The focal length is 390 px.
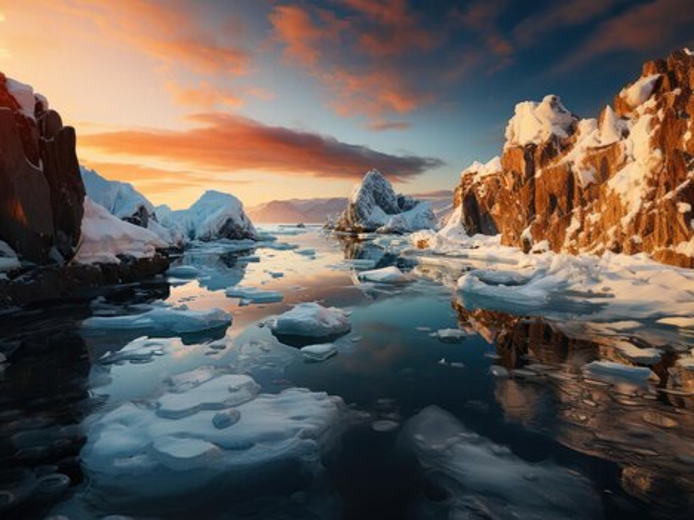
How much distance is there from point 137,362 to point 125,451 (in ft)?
17.6

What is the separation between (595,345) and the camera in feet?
42.8

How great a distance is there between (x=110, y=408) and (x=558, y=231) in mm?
40824

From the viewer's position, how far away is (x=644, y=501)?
561 cm

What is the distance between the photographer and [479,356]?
12191 millimetres

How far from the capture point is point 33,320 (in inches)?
616

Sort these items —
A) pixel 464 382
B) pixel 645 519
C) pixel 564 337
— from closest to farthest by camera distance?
pixel 645 519 < pixel 464 382 < pixel 564 337

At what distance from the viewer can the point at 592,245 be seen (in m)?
33.3

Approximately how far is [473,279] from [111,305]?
64.9ft

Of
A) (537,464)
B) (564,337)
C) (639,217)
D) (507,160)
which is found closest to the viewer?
(537,464)

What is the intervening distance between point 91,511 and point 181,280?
82.6 feet

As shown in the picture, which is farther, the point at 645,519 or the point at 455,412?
the point at 455,412

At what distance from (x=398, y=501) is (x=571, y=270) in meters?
22.8

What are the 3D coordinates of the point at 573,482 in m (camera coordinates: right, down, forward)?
(3.27, 3.26, 6.01)

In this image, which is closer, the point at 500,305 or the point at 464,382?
the point at 464,382

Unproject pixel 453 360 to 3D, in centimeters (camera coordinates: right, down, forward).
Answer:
(304, 295, 1173)

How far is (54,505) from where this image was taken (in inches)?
201

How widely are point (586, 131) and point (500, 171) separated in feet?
67.6

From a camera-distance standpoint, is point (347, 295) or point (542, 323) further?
point (347, 295)

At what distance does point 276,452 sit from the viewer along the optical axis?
259 inches

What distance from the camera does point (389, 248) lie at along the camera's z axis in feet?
201

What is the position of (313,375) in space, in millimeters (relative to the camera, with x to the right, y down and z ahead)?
(-910, 3042, 10310)

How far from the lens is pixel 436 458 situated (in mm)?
6640
